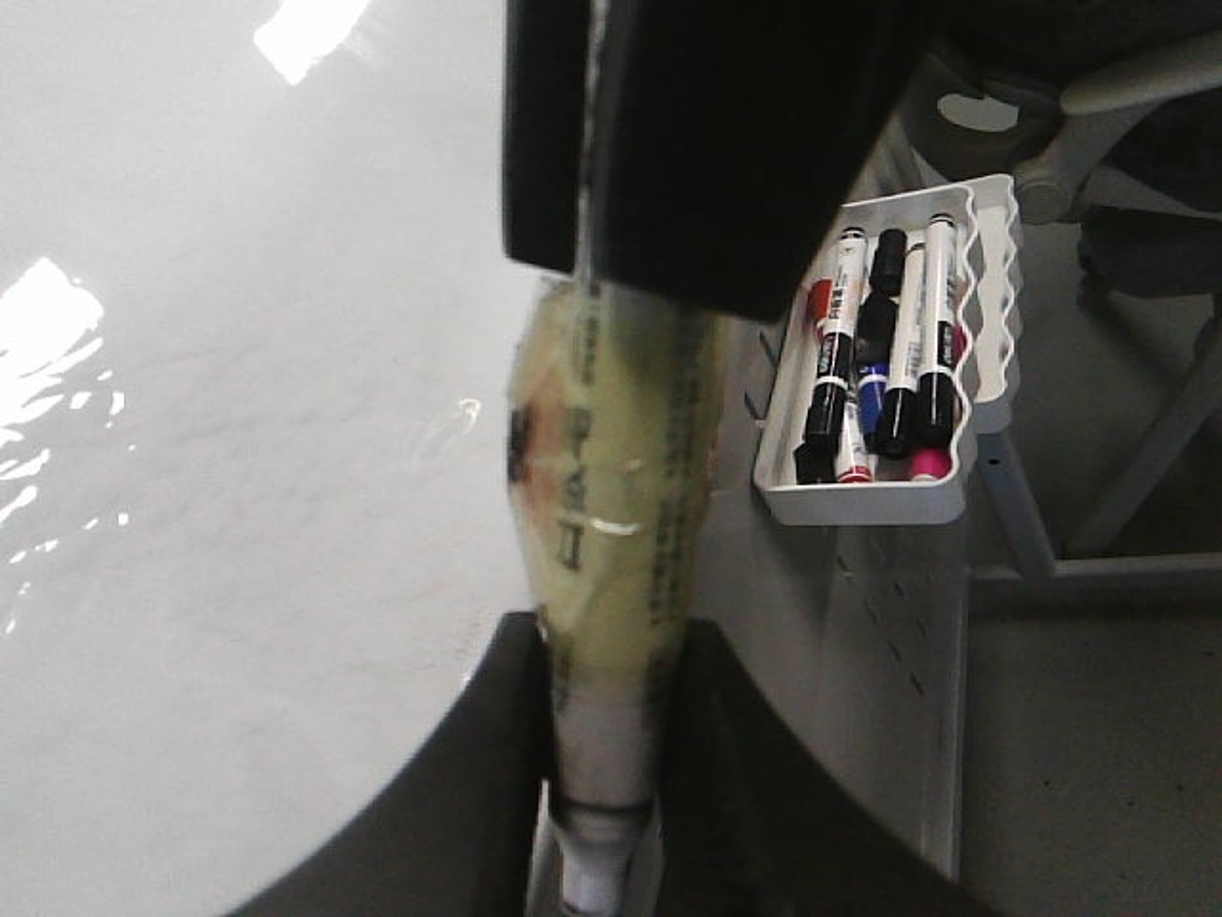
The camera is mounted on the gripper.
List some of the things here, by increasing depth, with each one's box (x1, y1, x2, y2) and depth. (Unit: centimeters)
1. white plastic basket: [752, 176, 1022, 525]; 56.8 cm
2. office chair: [897, 0, 1222, 577]; 60.9 cm

